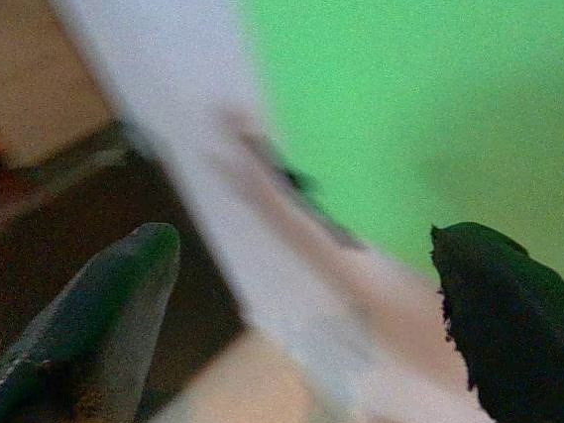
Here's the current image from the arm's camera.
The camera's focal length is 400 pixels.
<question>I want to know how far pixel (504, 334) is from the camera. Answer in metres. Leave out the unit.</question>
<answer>0.075</answer>
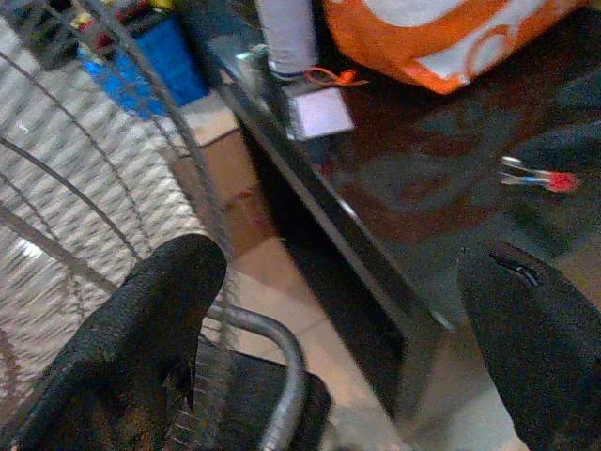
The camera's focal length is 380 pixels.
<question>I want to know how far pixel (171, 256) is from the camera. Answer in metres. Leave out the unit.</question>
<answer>0.081</answer>
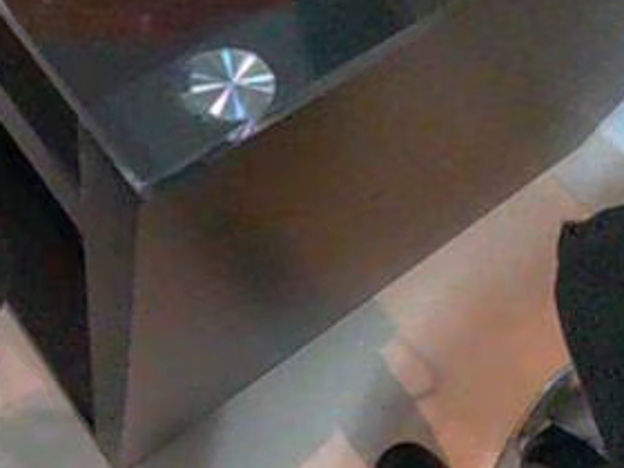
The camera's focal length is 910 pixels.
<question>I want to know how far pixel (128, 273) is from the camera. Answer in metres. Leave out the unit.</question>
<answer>0.353</answer>
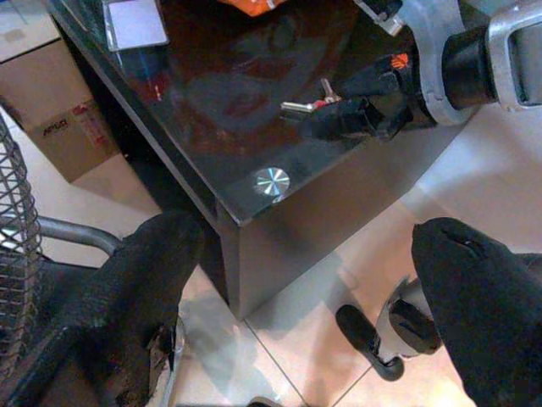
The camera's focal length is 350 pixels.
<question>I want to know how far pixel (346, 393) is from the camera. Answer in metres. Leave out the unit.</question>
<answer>0.682</answer>
